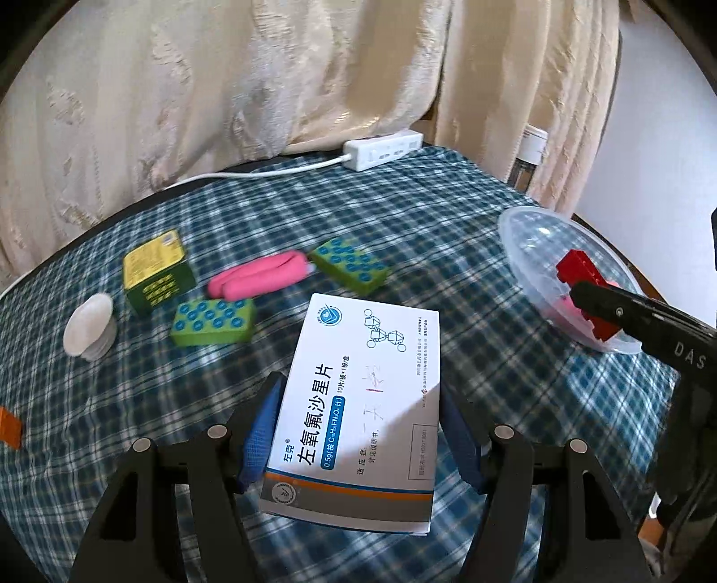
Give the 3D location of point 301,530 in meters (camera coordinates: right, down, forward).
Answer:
(-0.030, 0.117, 0.105)

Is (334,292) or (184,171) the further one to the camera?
(184,171)

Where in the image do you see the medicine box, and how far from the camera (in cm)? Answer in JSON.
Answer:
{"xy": [359, 404], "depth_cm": 10.2}

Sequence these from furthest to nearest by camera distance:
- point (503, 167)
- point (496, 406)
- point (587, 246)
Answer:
point (503, 167) → point (587, 246) → point (496, 406)

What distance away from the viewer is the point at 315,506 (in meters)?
0.076

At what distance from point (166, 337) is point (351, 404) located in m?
0.163

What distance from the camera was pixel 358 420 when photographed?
9.8cm

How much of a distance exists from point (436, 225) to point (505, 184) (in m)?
0.260

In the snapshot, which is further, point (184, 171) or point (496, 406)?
point (184, 171)

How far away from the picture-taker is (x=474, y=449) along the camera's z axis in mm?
71

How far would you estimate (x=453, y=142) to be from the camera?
0.556 m

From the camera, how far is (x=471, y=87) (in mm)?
438

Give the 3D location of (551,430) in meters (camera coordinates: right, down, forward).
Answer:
(0.135, 0.089, 0.144)

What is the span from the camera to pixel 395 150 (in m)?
0.420

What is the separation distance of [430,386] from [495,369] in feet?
0.325

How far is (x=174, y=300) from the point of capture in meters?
0.199

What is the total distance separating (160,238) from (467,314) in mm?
284

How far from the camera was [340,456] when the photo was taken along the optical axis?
0.293ft
